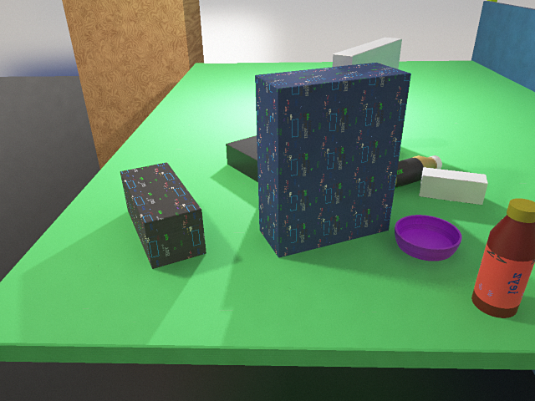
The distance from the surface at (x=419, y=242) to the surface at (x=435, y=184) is 6.2 inches.
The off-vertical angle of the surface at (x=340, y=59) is 1 deg.
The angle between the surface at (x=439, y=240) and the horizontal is 0 deg.
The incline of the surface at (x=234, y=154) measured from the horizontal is 90 deg.
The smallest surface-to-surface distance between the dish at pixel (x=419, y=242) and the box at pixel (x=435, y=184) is 4.2 inches.
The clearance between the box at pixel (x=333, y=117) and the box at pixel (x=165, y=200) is 3.6 inches.
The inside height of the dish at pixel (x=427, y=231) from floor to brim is 0.8 inches.
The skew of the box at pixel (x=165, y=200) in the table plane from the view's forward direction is 26 deg.
